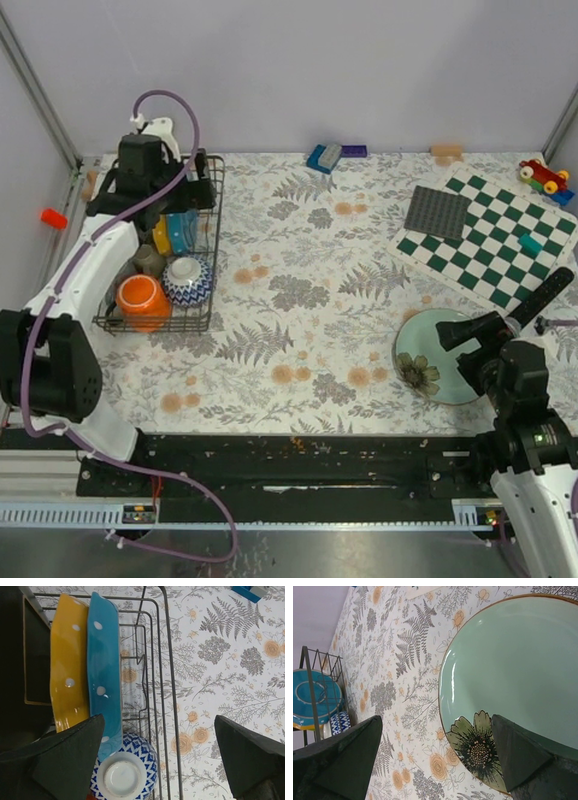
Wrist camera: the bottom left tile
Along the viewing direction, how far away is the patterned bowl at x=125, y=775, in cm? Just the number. 26.0
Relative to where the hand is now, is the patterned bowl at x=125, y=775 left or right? left
